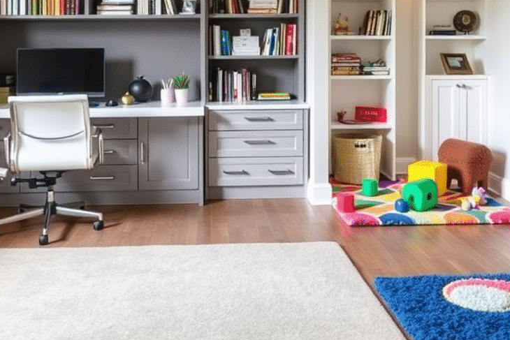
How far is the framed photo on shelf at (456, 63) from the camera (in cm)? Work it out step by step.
Edge pixels: (440, 54), (472, 73)
Physical size ≈ 33.2 cm
Size in pixels = sqrt((472 - 440)^2 + (73 - 54)^2) = 37 px
Focal length ≈ 610 px
Distance from the camera = focal length * physical size / size in pixels = 610 * 33.2 / 37 = 547.4 cm
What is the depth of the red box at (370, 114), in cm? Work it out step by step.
Edge pixels: (354, 114), (387, 114)
Physical size ≈ 28.9 cm
Size in pixels = 387 - 354 = 33 px
Distance from the camera = focal length * physical size / size in pixels = 610 * 28.9 / 33 = 534.2 cm
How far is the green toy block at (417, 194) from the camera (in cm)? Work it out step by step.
Edge pixels: (401, 194), (438, 194)
Physical size ≈ 25.7 cm
Size in pixels = 438 - 401 = 37 px
Distance from the camera = focal length * physical size / size in pixels = 610 * 25.7 / 37 = 423.7 cm
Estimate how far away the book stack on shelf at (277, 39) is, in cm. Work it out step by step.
Edge pixels: (261, 39), (297, 39)
Physical size ≈ 28.0 cm
Size in pixels = 297 - 261 = 36 px
Distance from the camera = focal length * physical size / size in pixels = 610 * 28.0 / 36 = 474.4 cm
